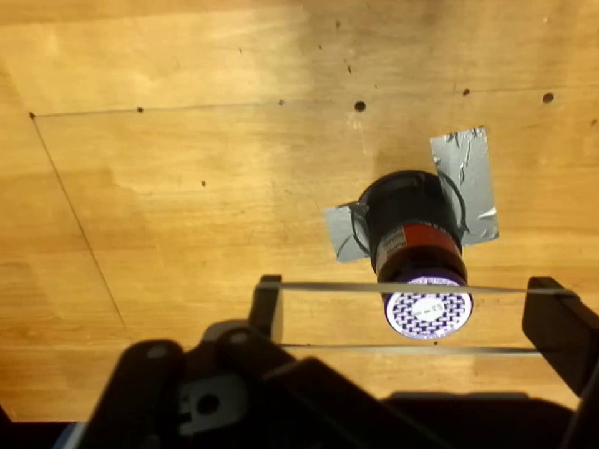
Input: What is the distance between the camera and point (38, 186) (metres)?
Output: 0.474 m
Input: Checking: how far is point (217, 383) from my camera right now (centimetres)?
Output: 11.2 cm
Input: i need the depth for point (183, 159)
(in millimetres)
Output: 444 mm
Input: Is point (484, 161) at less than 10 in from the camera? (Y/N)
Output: N
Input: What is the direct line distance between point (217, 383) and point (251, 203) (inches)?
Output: 14.1 in
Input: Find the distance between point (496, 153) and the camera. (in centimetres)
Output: 41.6 cm
